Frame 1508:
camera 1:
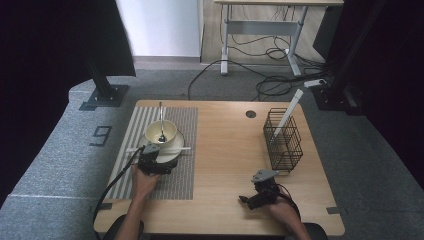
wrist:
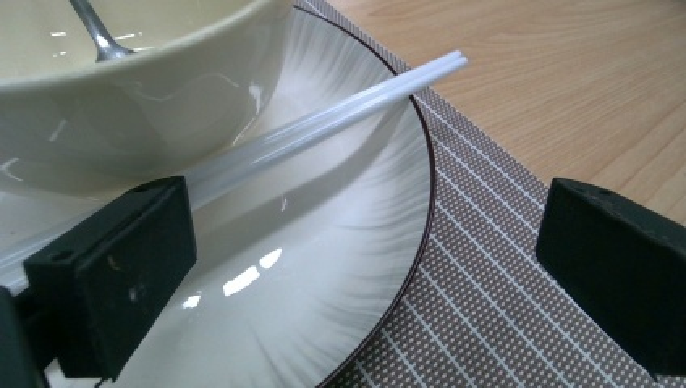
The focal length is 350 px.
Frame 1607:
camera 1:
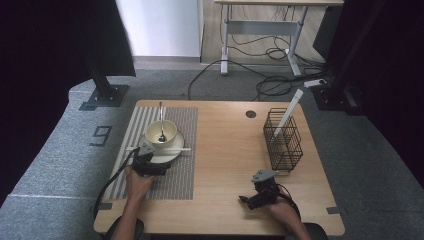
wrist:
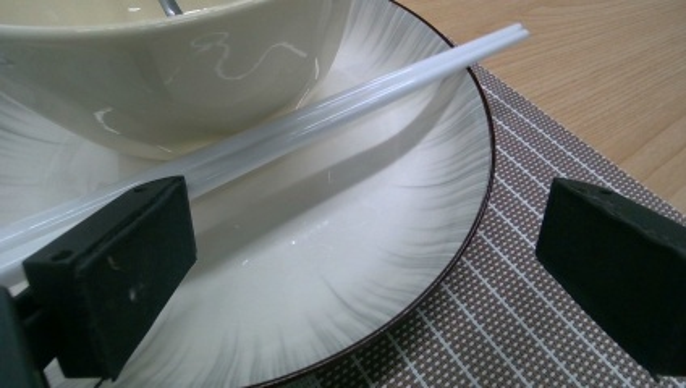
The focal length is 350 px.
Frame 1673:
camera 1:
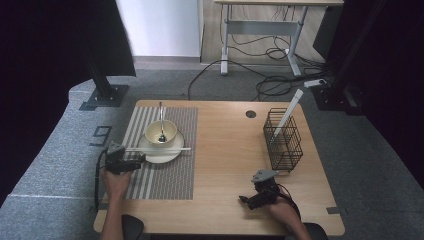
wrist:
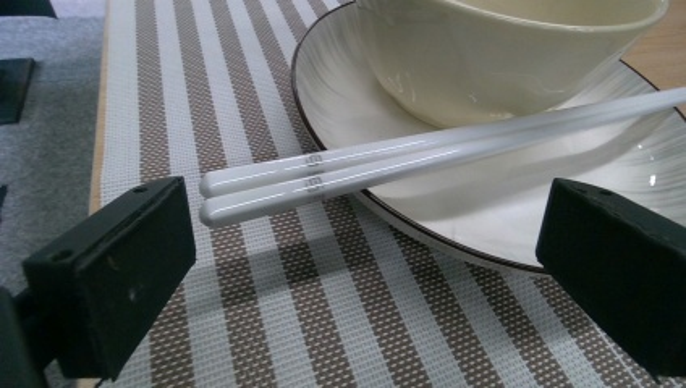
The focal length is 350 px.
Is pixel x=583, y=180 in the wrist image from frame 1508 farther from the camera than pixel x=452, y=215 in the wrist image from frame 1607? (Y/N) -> Y.
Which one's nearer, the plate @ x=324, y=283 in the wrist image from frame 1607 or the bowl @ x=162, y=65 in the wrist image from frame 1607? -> The bowl.
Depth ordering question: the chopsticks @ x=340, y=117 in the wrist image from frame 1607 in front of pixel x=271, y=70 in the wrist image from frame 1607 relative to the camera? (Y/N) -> N.
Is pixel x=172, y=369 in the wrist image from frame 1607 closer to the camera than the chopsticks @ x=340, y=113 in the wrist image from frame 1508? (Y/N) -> Y.
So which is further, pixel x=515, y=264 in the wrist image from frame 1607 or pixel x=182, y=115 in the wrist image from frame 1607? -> Pixel x=515, y=264 in the wrist image from frame 1607.
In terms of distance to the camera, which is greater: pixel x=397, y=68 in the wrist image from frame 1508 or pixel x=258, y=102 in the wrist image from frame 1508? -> Pixel x=397, y=68 in the wrist image from frame 1508.
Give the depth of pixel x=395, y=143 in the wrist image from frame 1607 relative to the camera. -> Approximately 14.2 centimeters.
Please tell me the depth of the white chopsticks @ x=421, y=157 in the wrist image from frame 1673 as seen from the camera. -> Approximately 11.7 centimeters.
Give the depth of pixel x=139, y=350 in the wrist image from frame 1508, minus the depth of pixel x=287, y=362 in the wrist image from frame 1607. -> 2.0 centimeters.
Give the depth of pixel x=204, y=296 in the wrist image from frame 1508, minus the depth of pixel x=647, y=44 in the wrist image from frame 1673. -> -17.2 centimeters.
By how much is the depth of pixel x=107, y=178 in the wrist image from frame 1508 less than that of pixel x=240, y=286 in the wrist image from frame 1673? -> 3.4 centimeters.
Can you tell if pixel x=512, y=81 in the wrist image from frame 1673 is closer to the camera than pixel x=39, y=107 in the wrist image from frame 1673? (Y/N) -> Y.
